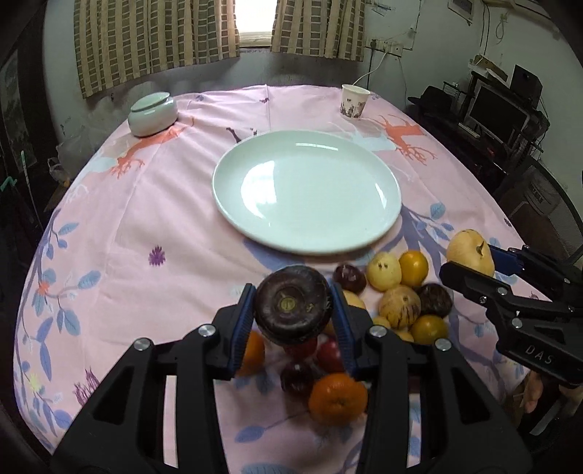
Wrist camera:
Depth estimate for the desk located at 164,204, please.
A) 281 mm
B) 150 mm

A

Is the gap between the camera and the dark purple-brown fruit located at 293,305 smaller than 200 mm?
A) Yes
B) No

A

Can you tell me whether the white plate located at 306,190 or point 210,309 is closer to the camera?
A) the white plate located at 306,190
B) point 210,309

B

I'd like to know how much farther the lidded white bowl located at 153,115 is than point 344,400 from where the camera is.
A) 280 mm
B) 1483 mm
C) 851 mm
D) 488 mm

A

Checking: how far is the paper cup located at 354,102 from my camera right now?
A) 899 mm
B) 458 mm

B

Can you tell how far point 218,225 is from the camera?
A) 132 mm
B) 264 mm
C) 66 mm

B

